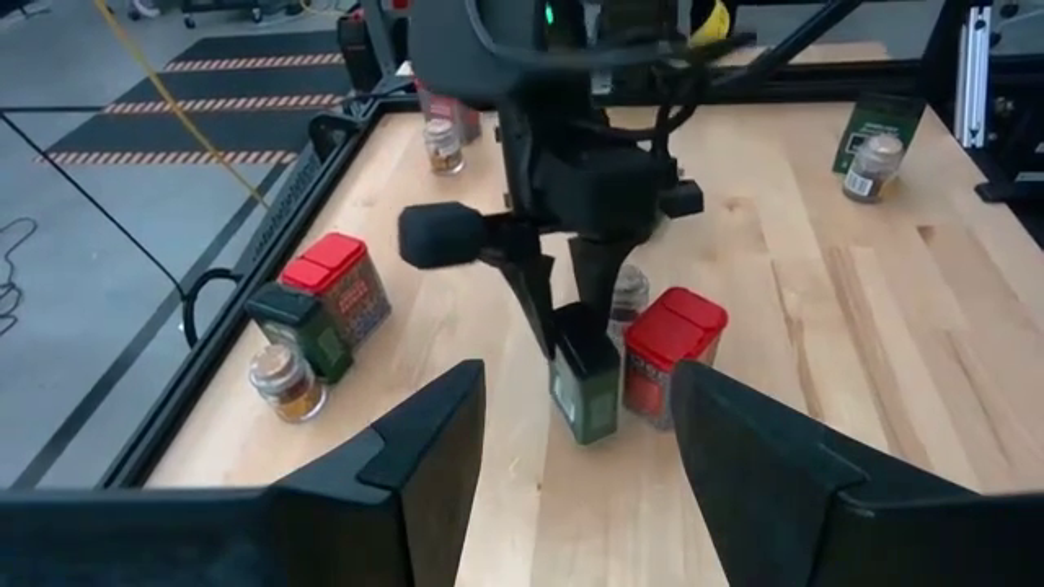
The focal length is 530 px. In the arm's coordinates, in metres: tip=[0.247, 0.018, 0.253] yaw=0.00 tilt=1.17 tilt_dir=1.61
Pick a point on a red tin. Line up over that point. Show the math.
Red tin: at (340, 281)
Going straight down, the gripper lands: below the image
Offset right in the image ≈ -0.177 m
Offset up in the image ≈ 0.253 m
Image right, in the arm's axes = (cos(yaw), sin(yaw)) = (cos(0.00), sin(0.00)) = (1.000, 0.000)
Image up, in the arm's axes = (-sin(yaw), cos(yaw)) = (0.000, 1.000)
Move = offset right × image right + offset up × image up = -0.177 × (1.000, 0.000) + 0.253 × (0.000, 1.000) = (-0.177, 0.253) m
Goal = tip + move = (0.247, 0.018) + (-0.177, 0.253) = (0.070, 0.271) m
Length of the move = √((-0.177)² + 0.253²) = 0.309 m
Lined up already (within 0.02 m)? 0.309 ≥ 0.02, so no
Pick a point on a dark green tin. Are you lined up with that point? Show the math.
Dark green tin: at (300, 326)
Going straight down, the gripper lands: below the image
Offset right in the image ≈ -0.195 m
Offset up in the image ≈ 0.205 m
Image right, in the arm's axes = (cos(yaw), sin(yaw)) = (cos(0.00), sin(0.00)) = (1.000, 0.000)
Image up, in the arm's axes = (-sin(yaw), cos(yaw)) = (0.000, 1.000)
Move = offset right × image right + offset up × image up = -0.195 × (1.000, 0.000) + 0.205 × (0.000, 1.000) = (-0.195, 0.205) m
Goal = tip + move = (0.247, 0.018) + (-0.195, 0.205) = (0.052, 0.223) m
Length of the move = √((-0.195)² + 0.205²) = 0.283 m
Lined up (within 0.02 m)? 0.283 ≥ 0.02, so no
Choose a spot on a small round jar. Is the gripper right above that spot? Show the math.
Small round jar: at (281, 379)
Going straight down, the gripper lands: below the image
Offset right in the image ≈ -0.211 m
Offset up in the image ≈ 0.176 m
Image right, in the arm's axes = (cos(yaw), sin(yaw)) = (cos(0.00), sin(0.00)) = (1.000, 0.000)
Image up, in the arm's axes = (-sin(yaw), cos(yaw)) = (0.000, 1.000)
Move = offset right × image right + offset up × image up = -0.211 × (1.000, 0.000) + 0.176 × (0.000, 1.000) = (-0.211, 0.176) m
Goal = tip + move = (0.247, 0.018) + (-0.211, 0.176) = (0.036, 0.194) m
Length of the move = √((-0.211)² + 0.176²) = 0.275 m
Lined up (within 0.02 m)? 0.275 ≥ 0.02, so no
